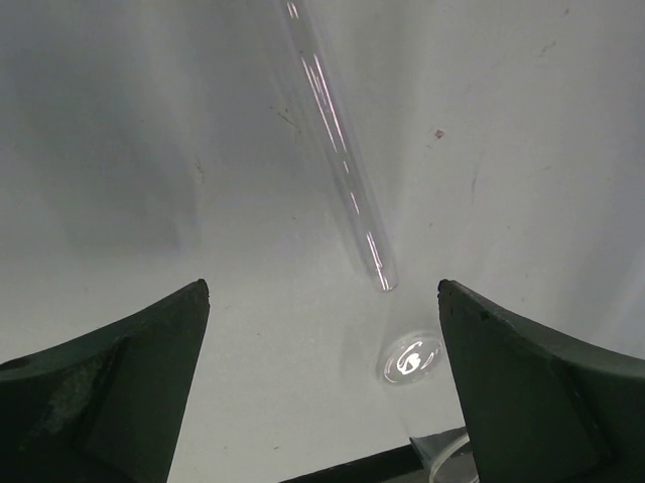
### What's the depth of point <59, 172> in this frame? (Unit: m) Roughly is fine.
Around 0.13 metres.

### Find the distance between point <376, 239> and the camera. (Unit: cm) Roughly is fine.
Roughly 19 centimetres from the viewpoint.

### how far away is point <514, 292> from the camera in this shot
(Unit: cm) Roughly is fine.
The camera is 25 centimetres from point <514, 292>.

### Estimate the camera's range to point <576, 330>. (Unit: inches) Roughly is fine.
Roughly 12 inches.

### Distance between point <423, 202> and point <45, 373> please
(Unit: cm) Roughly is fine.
approx 16 centimetres

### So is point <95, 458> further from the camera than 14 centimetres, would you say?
No

